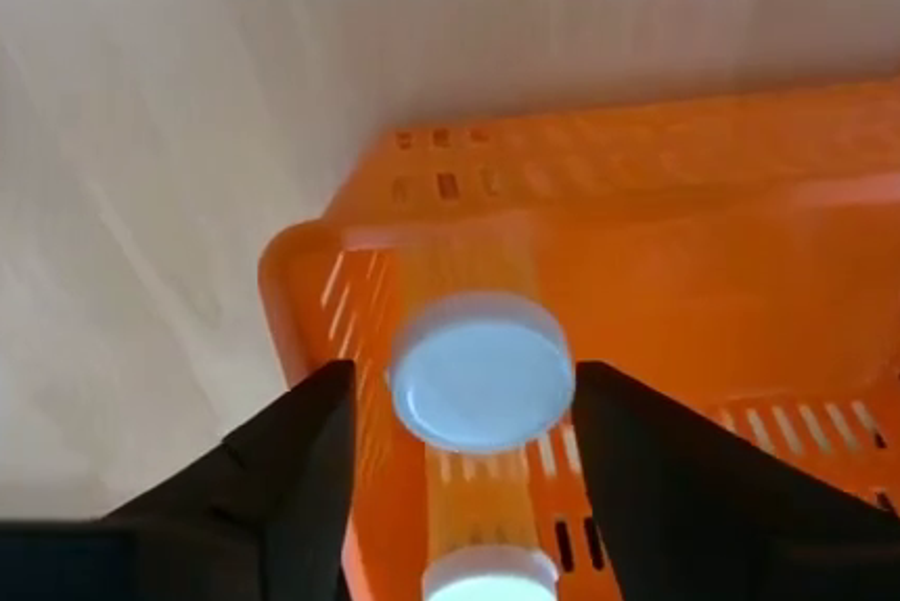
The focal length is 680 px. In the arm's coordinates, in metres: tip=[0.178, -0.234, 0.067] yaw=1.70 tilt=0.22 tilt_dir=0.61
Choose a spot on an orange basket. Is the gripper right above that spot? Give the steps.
Orange basket: pixel (794, 241)
Where the gripper would land: (414, 225)
Error right in the picture ≈ 0.087 m
Error up in the picture ≈ -0.002 m
Picture right, in the arm's axes = (cos(yaw), sin(yaw)) = (cos(1.70), sin(1.70)) = (-0.129, 0.992)
Picture up, in the arm's axes = (-sin(yaw), cos(yaw)) = (-0.992, -0.129)
Move = error right × picture right + error up × picture up = 0.087 × (-0.129, 0.992) + (-0.002) × (-0.992, -0.129) = (-0.009, 0.087) m
Goal = tip + move = (0.178, -0.234) + (-0.009, 0.087) = (0.169, -0.147) m
Length of the move = √((-0.009)² + 0.087²) = 0.087 m
Lined up (within 0.02 m)? 0.087 ≥ 0.02, so no
